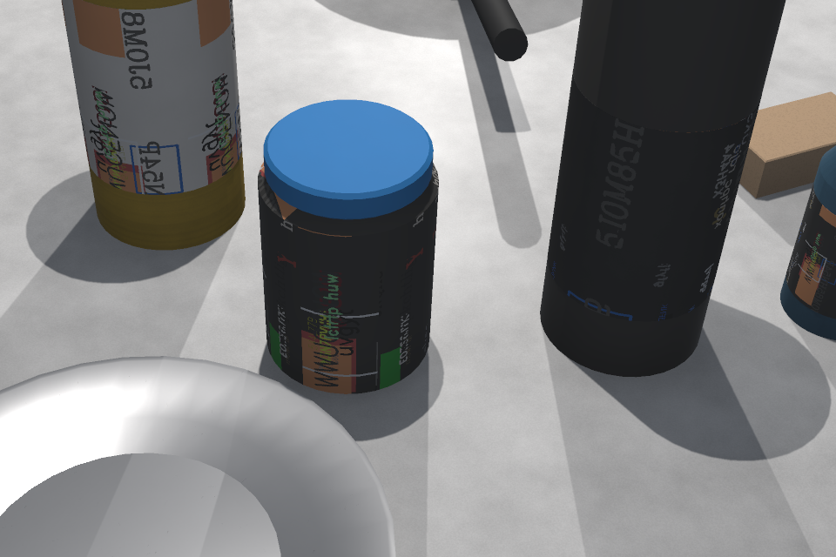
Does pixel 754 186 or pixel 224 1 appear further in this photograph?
pixel 754 186

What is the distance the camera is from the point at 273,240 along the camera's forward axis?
59.3 centimetres

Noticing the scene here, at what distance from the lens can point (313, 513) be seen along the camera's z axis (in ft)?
1.89

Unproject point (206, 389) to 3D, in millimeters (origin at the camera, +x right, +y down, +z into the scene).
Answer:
(-104, 55, 623)

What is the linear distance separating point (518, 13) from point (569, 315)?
1.189 feet

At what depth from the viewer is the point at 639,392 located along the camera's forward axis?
2.146 ft

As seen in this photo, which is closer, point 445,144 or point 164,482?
point 164,482

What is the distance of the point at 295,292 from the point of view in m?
0.60

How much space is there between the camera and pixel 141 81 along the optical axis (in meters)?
0.65

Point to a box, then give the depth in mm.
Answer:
(789, 144), 778 mm

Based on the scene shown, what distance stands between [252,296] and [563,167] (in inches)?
7.57

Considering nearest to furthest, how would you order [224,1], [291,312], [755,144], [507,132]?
[291,312]
[224,1]
[755,144]
[507,132]

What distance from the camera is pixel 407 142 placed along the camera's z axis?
23.29 inches

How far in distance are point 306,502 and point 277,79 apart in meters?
0.37

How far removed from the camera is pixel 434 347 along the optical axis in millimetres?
674

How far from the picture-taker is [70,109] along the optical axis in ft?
2.72

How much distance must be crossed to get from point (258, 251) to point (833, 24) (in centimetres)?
49.3

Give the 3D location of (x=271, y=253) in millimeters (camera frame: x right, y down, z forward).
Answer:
(-70, -12, 602)
